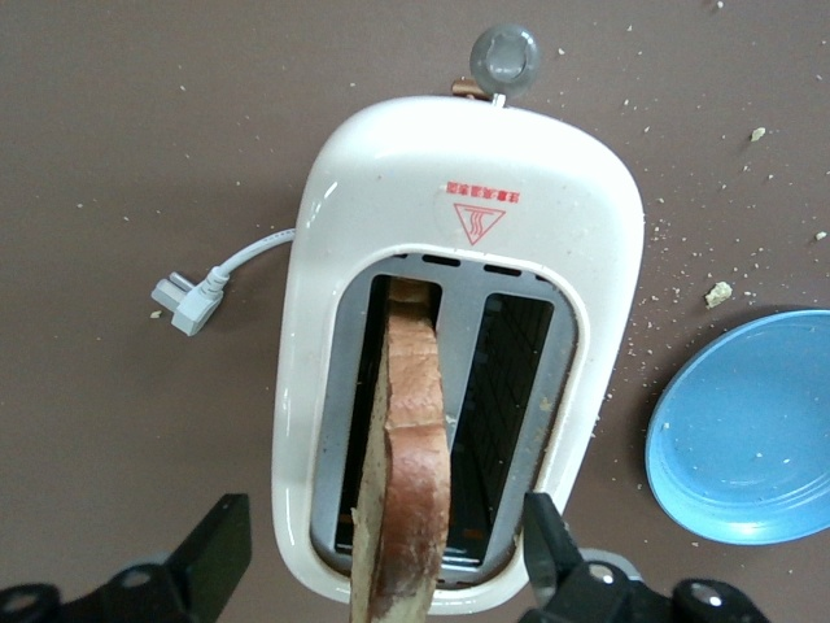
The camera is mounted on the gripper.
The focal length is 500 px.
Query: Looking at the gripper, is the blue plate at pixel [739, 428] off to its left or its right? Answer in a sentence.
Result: To grasp the blue plate at pixel [739, 428], the jaws have to slide right.
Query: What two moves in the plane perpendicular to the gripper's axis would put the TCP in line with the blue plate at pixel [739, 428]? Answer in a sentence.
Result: The alignment correction needed for the blue plate at pixel [739, 428] in the end effector's frame is 25.5 cm to the right and 4.2 cm down.
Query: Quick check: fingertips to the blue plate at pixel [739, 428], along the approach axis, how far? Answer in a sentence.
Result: The along-axis distance from the fingertips to the blue plate at pixel [739, 428] works out to 21.4 cm.
